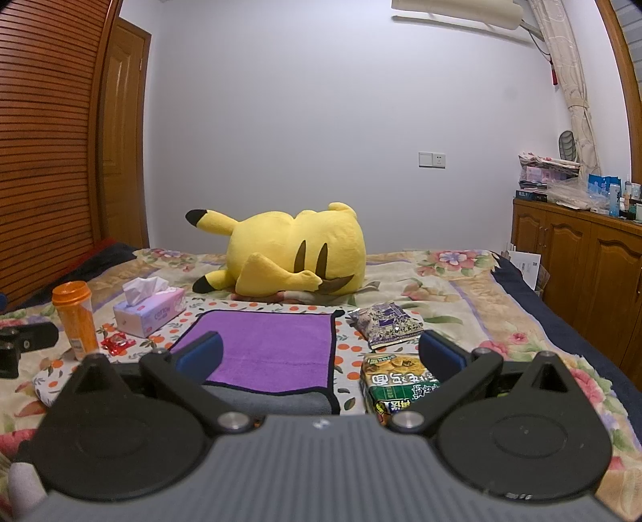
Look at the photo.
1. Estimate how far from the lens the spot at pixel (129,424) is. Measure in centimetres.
4.6
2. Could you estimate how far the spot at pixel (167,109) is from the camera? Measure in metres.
1.726
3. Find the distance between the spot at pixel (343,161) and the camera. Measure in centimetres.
173.4
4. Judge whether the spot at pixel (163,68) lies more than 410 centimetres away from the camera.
nope
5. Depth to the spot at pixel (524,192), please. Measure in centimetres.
150.9
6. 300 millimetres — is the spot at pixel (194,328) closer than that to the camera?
nope
